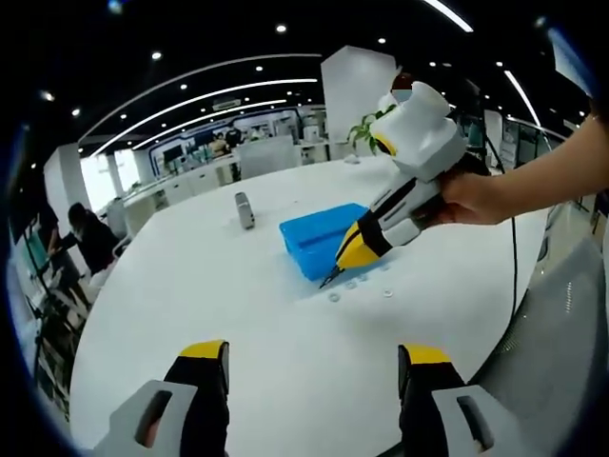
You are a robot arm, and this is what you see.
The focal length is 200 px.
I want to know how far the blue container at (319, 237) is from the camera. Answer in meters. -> around 0.401 m
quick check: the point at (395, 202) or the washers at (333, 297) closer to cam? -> the point at (395, 202)
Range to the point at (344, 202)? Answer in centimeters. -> around 56.3 cm
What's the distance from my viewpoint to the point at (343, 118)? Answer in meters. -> around 2.877 m
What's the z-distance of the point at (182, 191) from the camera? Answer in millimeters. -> around 2106 mm
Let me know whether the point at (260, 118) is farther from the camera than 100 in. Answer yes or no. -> yes
